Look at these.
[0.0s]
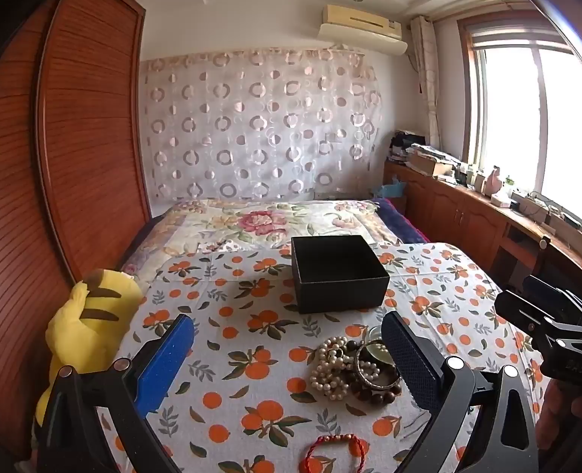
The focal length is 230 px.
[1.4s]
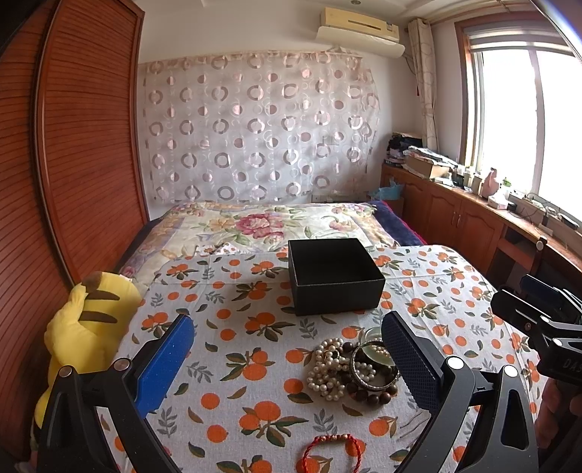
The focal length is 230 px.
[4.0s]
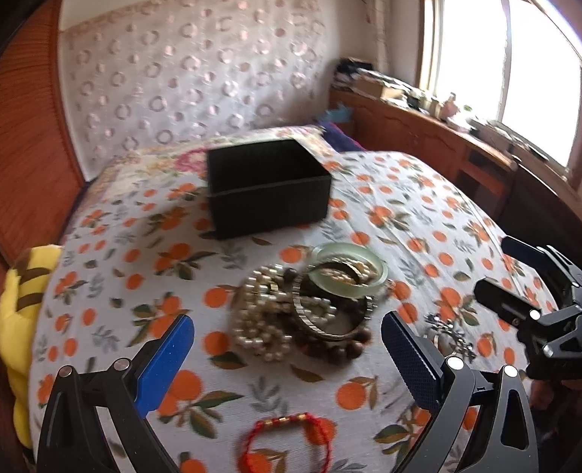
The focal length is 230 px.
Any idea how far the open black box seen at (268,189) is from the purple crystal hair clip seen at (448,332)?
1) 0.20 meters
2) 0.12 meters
1
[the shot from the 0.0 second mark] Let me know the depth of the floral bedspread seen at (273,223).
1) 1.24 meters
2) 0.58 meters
1
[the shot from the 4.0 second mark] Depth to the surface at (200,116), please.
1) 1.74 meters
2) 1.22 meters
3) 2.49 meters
1
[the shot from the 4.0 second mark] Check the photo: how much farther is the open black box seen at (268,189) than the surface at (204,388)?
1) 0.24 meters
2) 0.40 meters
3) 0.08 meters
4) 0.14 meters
3
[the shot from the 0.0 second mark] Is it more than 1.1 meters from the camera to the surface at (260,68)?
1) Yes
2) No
1
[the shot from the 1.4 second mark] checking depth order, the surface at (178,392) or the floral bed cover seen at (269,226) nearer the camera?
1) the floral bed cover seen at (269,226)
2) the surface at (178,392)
2
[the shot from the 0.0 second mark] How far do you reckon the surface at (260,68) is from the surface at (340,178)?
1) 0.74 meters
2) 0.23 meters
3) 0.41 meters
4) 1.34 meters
4
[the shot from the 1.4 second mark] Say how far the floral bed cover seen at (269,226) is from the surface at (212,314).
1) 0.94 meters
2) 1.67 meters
1
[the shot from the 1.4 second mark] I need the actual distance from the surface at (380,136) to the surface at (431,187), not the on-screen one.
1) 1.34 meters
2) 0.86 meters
2
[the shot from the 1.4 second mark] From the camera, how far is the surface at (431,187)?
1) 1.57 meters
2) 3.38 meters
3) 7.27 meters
1
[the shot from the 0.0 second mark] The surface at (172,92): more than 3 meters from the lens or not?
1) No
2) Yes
1
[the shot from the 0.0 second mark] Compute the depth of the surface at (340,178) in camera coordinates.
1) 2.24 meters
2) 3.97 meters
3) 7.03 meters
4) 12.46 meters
1
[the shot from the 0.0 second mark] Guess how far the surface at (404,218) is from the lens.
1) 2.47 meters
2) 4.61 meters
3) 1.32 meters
3
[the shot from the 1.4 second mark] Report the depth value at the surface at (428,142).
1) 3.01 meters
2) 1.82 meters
2
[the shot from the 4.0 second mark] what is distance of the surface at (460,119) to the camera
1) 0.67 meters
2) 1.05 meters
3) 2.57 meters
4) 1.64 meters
2
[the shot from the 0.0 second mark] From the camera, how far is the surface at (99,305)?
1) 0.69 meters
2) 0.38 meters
2
